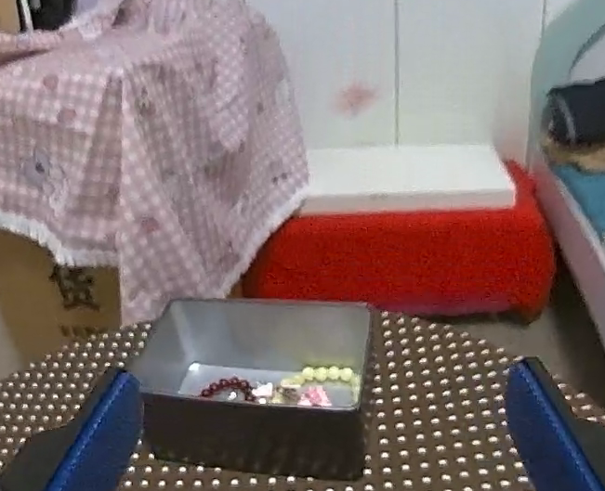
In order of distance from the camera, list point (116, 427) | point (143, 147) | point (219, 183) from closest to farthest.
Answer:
point (116, 427) < point (143, 147) < point (219, 183)

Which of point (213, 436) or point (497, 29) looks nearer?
point (213, 436)

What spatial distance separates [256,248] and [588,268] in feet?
2.355

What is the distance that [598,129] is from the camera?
1.220m

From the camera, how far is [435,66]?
1.475m

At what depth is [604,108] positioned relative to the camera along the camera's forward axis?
1.236 metres

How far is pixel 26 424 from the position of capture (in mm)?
391

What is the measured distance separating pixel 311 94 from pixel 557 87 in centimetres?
66.6

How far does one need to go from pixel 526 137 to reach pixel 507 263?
0.426m

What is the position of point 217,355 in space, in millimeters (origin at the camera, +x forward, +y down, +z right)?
(426, 83, -64)

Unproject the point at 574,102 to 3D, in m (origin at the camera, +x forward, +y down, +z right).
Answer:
(1.270, -0.349, 0.668)

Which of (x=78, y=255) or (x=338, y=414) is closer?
(x=338, y=414)

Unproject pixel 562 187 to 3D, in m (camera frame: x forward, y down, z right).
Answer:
(1.278, -0.136, 0.624)

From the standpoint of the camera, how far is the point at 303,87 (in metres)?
1.544

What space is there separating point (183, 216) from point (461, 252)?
705mm

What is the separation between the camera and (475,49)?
1437mm

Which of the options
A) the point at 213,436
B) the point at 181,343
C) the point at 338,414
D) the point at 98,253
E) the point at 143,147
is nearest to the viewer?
the point at 338,414

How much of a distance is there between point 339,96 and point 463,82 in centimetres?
34.5

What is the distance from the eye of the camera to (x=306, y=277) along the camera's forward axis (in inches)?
55.75

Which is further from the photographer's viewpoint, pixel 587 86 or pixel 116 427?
pixel 587 86

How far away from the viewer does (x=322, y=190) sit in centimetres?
139.1

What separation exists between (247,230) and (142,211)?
41.4cm

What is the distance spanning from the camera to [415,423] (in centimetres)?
37.1
